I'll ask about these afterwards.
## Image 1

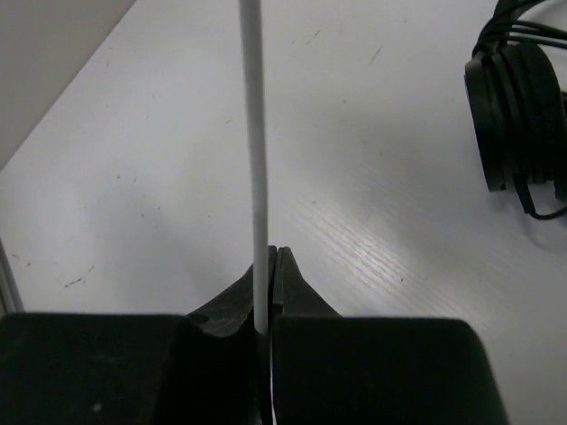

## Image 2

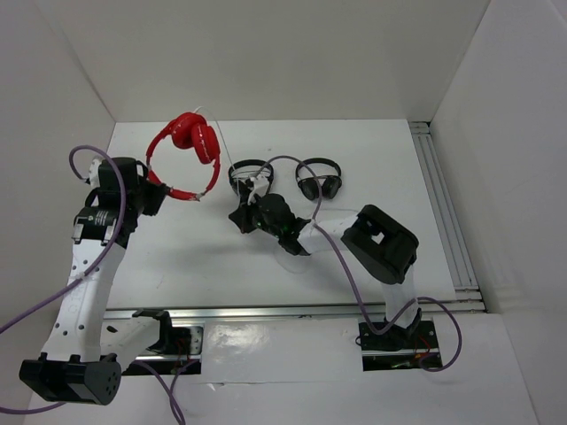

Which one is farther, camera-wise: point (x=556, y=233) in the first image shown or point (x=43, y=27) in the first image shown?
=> point (x=43, y=27) in the first image shown
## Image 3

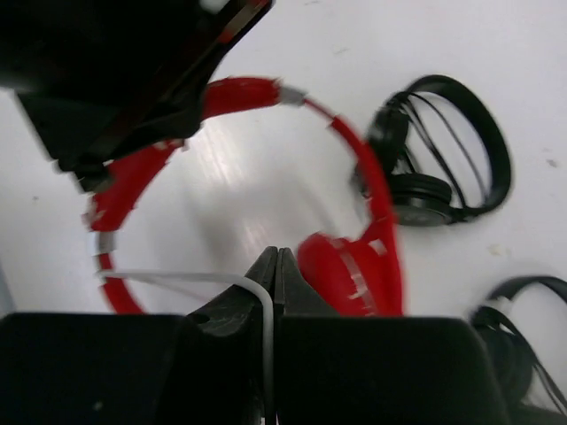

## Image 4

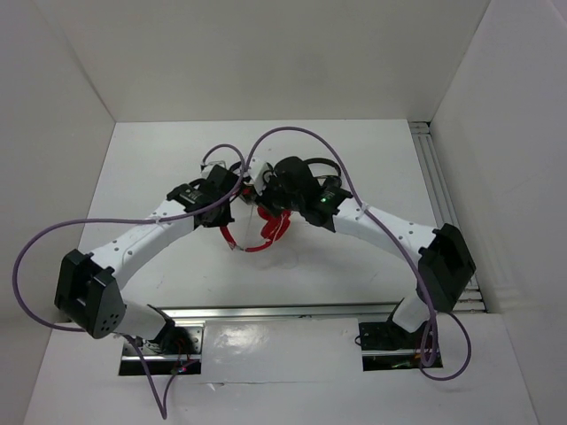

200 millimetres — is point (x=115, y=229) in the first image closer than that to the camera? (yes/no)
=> no
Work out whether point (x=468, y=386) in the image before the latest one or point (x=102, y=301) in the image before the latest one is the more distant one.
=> point (x=102, y=301) in the image before the latest one
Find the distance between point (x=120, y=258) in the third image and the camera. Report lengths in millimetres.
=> 312 millimetres
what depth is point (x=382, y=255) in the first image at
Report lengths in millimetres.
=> 212 millimetres
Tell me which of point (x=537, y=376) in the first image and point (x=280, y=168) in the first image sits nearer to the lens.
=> point (x=537, y=376) in the first image
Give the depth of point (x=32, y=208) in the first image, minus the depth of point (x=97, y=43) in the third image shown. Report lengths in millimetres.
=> 316 millimetres
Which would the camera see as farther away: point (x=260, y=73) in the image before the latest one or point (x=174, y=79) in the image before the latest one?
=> point (x=260, y=73) in the image before the latest one
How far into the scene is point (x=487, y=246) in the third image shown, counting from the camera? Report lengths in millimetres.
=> 359 millimetres
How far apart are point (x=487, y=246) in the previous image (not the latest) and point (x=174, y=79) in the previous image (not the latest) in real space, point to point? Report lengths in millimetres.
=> 358 millimetres
